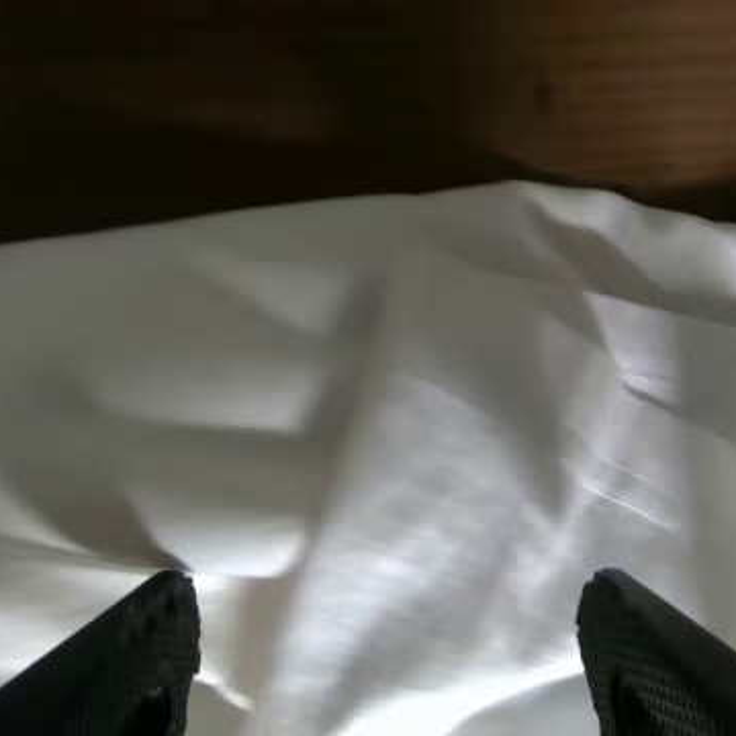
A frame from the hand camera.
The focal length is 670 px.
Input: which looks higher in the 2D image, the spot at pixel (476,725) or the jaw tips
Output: The jaw tips.
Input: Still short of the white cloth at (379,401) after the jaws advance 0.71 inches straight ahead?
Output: Yes.
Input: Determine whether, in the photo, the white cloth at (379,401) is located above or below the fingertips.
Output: Above.
